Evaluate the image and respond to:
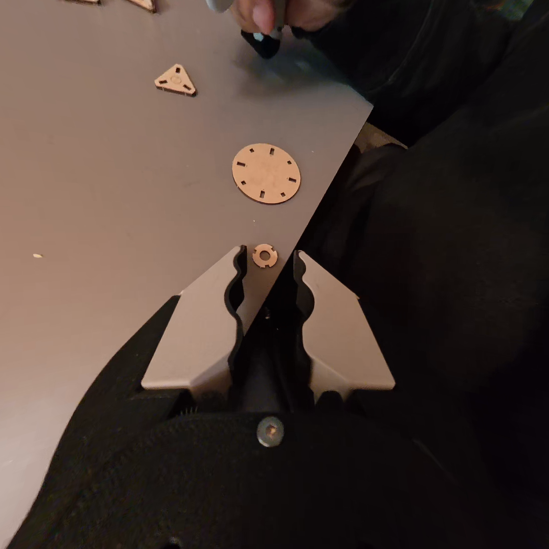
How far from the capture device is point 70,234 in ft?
0.454

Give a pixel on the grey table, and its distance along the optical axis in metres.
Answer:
[119,184], 0.153 metres

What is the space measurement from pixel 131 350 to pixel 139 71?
0.218 metres

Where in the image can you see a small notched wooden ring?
[265, 255]

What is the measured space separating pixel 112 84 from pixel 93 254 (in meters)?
0.133

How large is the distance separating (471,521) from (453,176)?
0.189 metres

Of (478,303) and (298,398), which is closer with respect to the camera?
(478,303)

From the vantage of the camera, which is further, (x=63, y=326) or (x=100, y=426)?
(x=63, y=326)

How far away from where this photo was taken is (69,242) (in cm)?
13.7

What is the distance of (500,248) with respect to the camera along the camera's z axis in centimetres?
12.4

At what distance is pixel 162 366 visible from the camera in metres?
0.068

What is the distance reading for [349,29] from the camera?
178 millimetres

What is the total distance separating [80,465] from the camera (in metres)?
0.048

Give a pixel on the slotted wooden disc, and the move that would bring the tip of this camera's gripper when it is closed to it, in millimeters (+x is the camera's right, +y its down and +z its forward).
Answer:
(266, 173), offset (-6, -63, 24)

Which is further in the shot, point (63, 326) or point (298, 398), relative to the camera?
point (298, 398)

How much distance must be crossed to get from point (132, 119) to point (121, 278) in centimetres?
11.8

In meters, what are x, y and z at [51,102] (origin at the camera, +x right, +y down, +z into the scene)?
(-0.151, -0.116, 0.156)

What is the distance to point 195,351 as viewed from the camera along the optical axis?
0.072 metres

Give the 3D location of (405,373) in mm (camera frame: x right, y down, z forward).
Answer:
(38, 29, 66)

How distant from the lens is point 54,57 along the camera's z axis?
0.165 metres
